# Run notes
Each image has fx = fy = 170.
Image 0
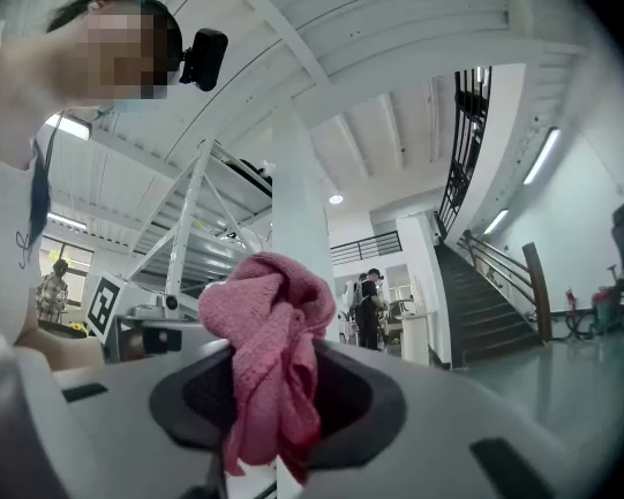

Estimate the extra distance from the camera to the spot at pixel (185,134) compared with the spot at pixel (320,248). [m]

0.44

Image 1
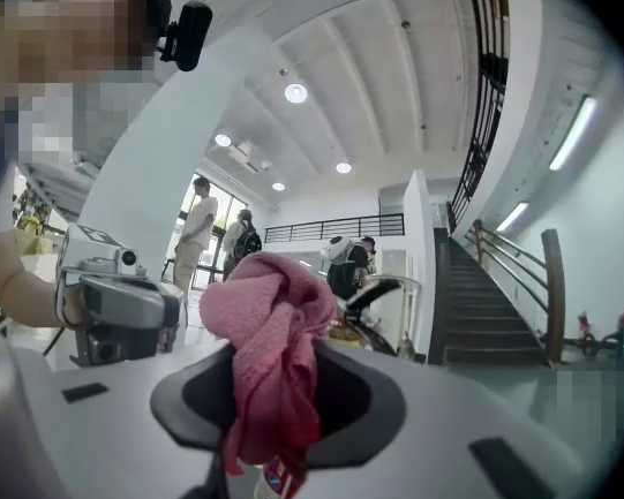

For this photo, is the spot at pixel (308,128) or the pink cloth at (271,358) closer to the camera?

pink cloth at (271,358)

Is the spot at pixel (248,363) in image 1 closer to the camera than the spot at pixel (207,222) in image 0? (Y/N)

Y

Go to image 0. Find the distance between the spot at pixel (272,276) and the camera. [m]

0.10

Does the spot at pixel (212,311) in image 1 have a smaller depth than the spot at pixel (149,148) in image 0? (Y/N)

Y

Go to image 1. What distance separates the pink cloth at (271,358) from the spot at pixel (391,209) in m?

5.75

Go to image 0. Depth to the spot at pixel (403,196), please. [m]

5.42

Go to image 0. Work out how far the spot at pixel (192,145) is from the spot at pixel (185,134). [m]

0.15

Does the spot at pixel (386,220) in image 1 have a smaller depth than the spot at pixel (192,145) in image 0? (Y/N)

N

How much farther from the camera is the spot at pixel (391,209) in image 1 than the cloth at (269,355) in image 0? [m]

5.04

